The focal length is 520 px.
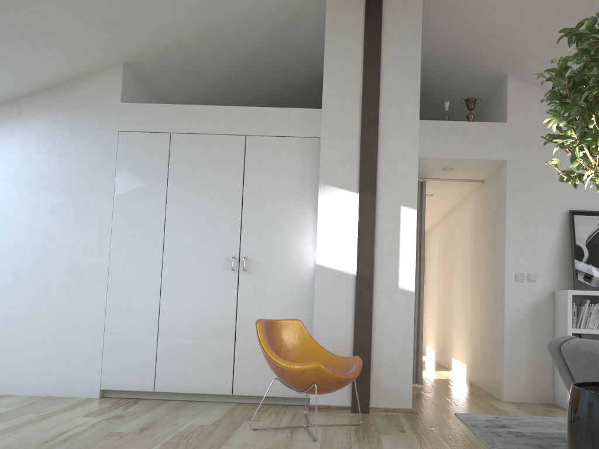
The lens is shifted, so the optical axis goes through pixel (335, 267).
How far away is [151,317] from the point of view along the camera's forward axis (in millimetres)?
4302

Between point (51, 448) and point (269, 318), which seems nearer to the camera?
point (51, 448)

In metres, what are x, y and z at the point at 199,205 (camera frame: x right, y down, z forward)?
(-1.14, -0.52, 4.37)

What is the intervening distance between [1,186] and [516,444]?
4494 millimetres

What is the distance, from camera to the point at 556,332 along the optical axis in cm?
483

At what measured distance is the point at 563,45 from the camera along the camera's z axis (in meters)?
4.33

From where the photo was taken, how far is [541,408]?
14.9 feet

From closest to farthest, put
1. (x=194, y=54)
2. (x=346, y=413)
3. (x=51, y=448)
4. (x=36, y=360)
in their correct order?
(x=51, y=448)
(x=346, y=413)
(x=36, y=360)
(x=194, y=54)

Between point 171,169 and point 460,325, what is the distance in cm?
412

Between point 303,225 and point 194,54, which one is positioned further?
point 194,54

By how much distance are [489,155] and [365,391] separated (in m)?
2.60

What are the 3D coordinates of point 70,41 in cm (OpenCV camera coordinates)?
(-203, -173, 398)

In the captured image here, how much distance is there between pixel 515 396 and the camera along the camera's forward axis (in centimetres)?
484

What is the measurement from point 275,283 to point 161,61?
2264 millimetres

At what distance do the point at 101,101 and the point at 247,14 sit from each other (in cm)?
146

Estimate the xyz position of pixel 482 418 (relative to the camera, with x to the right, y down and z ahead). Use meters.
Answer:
(1.13, 1.17, 4.01)

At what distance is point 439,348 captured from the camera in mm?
8110

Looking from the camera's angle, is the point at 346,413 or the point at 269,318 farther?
the point at 269,318

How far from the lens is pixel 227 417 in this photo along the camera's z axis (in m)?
3.72

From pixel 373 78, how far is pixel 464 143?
4.17ft

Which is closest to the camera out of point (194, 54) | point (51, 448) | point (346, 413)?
point (51, 448)

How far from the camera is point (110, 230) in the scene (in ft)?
14.3

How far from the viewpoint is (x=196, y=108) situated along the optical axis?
443cm
